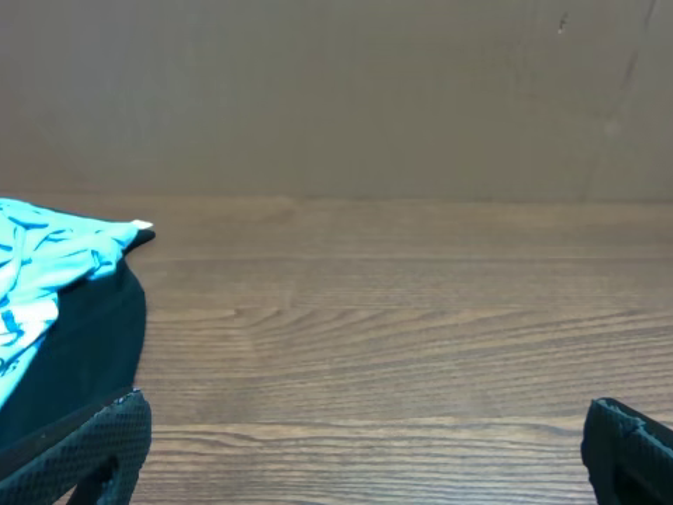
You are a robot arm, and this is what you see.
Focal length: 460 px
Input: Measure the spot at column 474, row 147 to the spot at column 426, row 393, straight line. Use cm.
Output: about 36.9cm
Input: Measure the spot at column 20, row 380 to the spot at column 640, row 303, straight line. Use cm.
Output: about 51.4cm
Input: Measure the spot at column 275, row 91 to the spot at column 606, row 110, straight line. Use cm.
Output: about 41.2cm
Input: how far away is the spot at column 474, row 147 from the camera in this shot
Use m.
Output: about 0.578m
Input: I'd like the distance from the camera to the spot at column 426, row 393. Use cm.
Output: about 31.9cm
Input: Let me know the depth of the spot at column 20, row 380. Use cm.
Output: about 32.6cm
